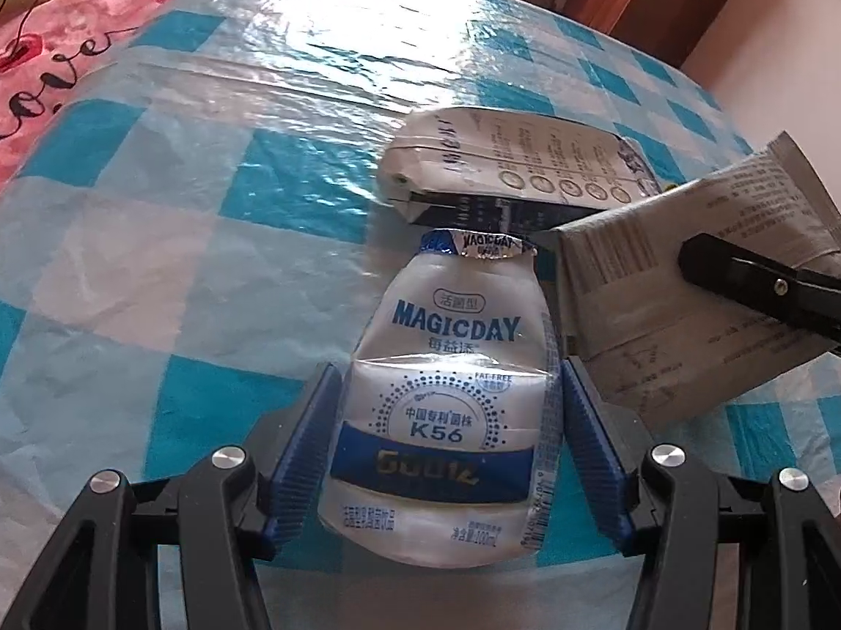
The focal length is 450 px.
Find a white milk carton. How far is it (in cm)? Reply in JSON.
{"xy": [445, 449], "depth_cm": 9.5}
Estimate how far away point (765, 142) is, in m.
0.935
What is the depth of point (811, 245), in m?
0.131
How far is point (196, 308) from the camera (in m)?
0.125
